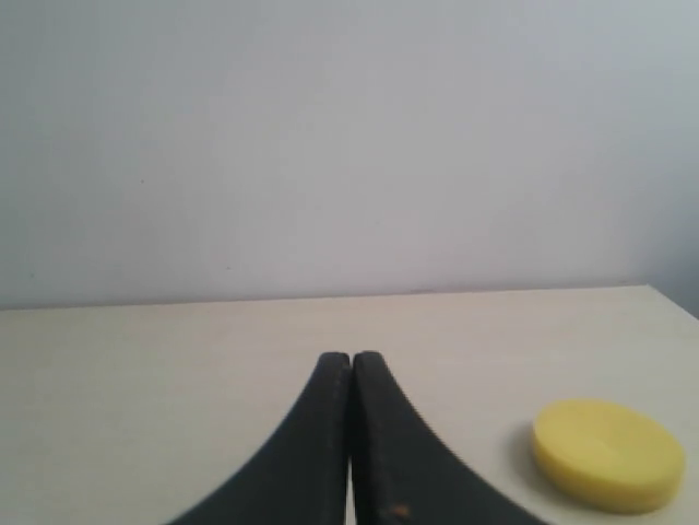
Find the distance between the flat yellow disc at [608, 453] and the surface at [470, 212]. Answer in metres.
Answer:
I'd say 0.377 m.
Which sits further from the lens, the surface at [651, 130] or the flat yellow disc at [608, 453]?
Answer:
The surface at [651, 130], it's more distant.
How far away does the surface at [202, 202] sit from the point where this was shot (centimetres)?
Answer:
That's 67.2 cm.
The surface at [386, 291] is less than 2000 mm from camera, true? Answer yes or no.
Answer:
yes
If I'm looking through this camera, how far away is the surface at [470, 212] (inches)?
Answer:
Looks like 28.1 in.
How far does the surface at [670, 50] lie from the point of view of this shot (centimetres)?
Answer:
Depth: 66.0 cm.
